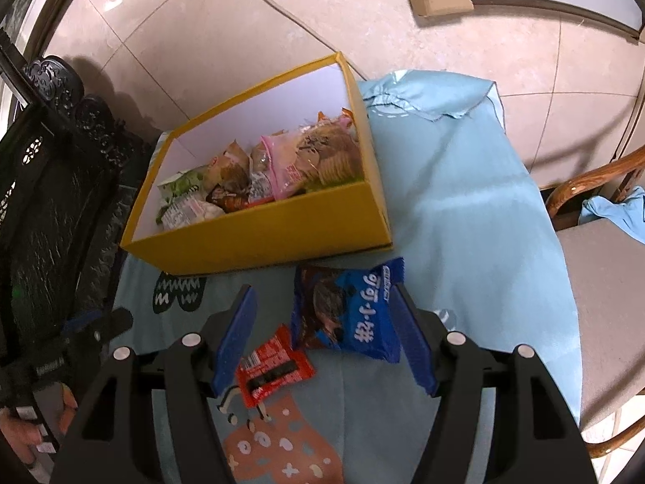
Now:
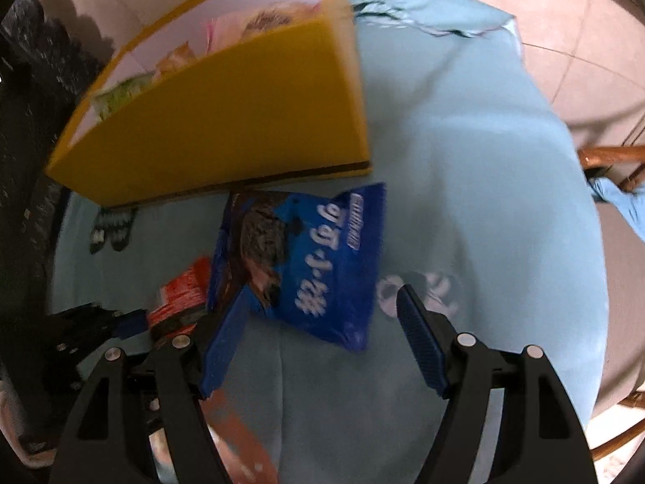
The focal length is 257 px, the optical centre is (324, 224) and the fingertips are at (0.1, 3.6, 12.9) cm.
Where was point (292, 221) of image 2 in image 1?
[348, 288]
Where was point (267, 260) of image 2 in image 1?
[333, 313]
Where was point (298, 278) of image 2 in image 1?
[355, 322]
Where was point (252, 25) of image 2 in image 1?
[302, 147]
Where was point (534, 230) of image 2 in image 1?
[510, 272]
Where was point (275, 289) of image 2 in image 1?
[339, 330]
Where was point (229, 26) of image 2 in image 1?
[284, 146]
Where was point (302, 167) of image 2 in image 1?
[349, 249]
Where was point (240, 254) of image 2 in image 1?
[315, 311]
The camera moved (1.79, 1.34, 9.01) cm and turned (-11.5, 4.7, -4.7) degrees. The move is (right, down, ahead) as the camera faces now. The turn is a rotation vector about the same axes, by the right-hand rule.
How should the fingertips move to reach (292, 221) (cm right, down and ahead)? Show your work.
In image 1: (348, 288)
Lens distortion: small
Corrected for the turn = (348, 288) rotated by (11.5, -4.7, 4.7) degrees = (323, 236)
Shift in x = 323 - 292 = 31 px
Pixels from centre = 323 - 324 = -1 px
Depth = (focal length × move right - pixels from centre × move ahead) / shift = (257 × 1.79 - (-1) × 9.01) / 31 = (460.03 - (-9.01)) / 31 = 469.04 / 31 = 15.1 cm
Right of the camera = (x - centre x) × depth / focal length = (292 - 324) × 15.1 / 257 = -1.9 cm
Down from the camera = (y - centre y) × depth / focal length = (221 - 224) × 15.1 / 257 = -0.2 cm
From the fingertips = (right, down, depth) - fingertips = (-1.9, -0.2, 15.1) - (0.1, 3.6, 12.9) = (-2.0, -3.8, 2.2) cm
Between the fingers? no
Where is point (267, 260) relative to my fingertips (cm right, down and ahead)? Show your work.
In image 1: (333, 313)
Lens distortion: small
Corrected for the turn = (333, 313) rotated by (11.5, -4.7, 4.7) degrees = (307, 258)
Shift in x = 307 - 267 = 40 px
Pixels from centre = 307 - 324 = -17 px
Depth = (focal length × move right - pixels from centre × move ahead) / shift = (257 × 1.79 - (-17) × 9.01) / 40 = (460.03 - (-153.17)) / 40 = 613.2 / 40 = 15.3 cm
Right of the camera = (x - centre x) × depth / focal length = (267 - 324) × 15.3 / 257 = -3.4 cm
Down from the camera = (y - centre y) × depth / focal length = (260 - 224) × 15.3 / 257 = 2.1 cm
From the fingertips = (right, down, depth) - fingertips = (-3.4, 2.1, 15.3) - (0.1, 3.6, 12.9) = (-3.5, -1.5, 2.4) cm
Between the fingers? no
